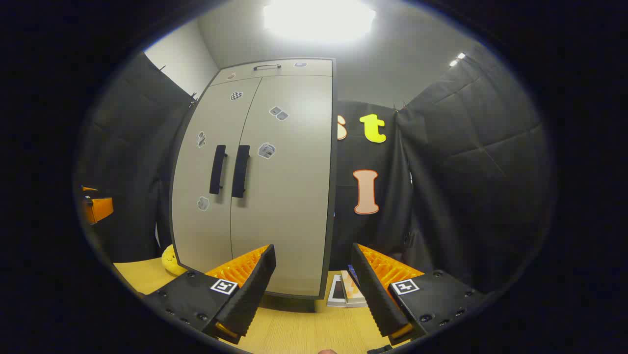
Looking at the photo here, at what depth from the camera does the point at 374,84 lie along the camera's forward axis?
1151 millimetres

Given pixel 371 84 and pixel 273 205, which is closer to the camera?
pixel 273 205

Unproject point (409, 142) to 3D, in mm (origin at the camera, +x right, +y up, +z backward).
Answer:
(629, 289, -891)

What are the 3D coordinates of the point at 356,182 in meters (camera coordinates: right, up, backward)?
(0.253, -0.010, -0.951)

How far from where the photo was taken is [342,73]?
1.19 m

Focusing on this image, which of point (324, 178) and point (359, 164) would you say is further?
point (359, 164)

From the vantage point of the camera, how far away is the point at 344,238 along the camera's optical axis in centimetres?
88.0

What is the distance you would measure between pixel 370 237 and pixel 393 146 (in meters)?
0.71

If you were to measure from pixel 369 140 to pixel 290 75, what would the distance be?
2.453ft

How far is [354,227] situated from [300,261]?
629 mm

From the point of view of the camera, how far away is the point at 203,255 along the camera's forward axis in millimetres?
325

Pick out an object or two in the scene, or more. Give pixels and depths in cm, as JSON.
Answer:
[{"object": "handles", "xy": [241, 172], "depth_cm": 33.5}, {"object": "cabinet", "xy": [274, 187], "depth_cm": 36.2}]

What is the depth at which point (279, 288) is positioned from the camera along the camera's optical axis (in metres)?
0.32

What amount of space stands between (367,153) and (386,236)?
616 mm

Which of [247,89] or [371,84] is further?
[371,84]

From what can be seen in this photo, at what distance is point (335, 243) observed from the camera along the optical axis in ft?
2.86

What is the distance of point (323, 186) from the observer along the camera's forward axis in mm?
364

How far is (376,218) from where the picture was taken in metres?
0.91
